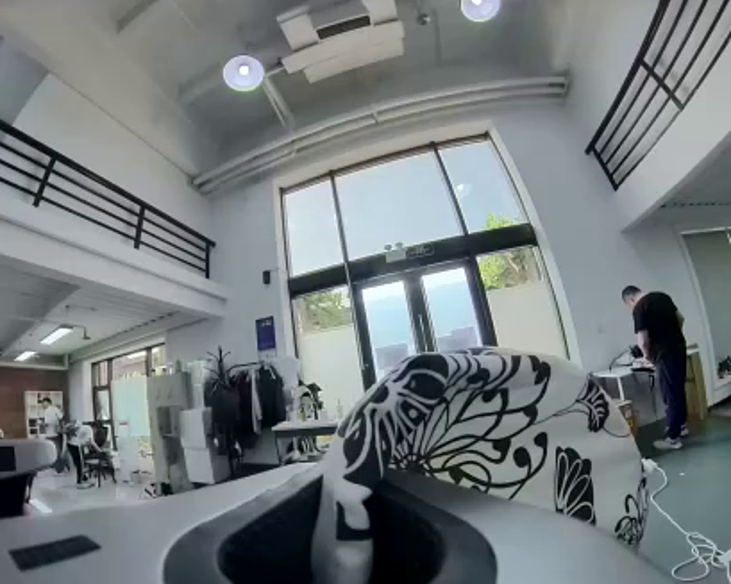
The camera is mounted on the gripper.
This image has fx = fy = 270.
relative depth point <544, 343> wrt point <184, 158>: -2.6ft
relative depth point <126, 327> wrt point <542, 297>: 2.3ft
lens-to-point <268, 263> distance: 12.2ft
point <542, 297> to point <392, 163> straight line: 9.5ft
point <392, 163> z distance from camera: 13.6ft
